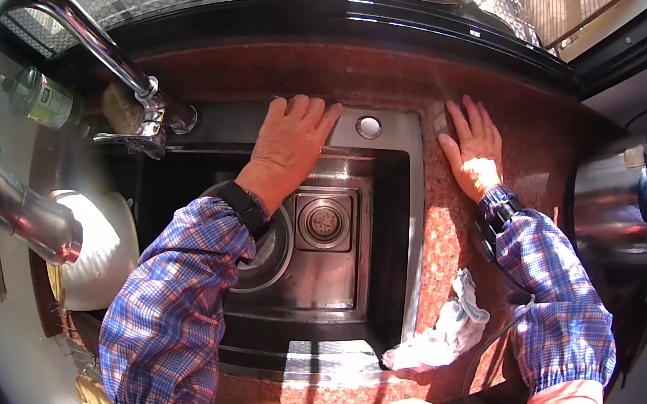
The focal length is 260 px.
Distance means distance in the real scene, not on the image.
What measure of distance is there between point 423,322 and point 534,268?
19.4cm

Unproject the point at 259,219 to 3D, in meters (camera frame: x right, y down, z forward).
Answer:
(-0.071, 0.020, 0.278)

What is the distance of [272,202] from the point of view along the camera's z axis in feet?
0.97

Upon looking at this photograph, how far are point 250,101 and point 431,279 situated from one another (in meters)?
0.39

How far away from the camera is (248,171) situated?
289mm

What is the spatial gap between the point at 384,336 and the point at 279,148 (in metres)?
0.40

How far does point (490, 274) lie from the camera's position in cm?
35.5

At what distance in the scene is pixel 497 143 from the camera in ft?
1.14

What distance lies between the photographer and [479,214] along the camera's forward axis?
0.33 metres

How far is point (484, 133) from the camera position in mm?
346

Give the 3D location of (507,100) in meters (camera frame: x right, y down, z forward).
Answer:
(0.354, -0.188, 0.374)

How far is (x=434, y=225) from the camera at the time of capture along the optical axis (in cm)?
36.0

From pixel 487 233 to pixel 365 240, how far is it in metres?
0.29

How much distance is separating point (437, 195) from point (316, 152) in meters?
0.19

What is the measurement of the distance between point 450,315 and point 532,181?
0.29 m

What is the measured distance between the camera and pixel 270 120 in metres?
0.30

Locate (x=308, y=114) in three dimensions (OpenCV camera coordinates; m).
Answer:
(-0.020, -0.109, 0.308)

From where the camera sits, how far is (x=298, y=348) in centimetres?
43.6
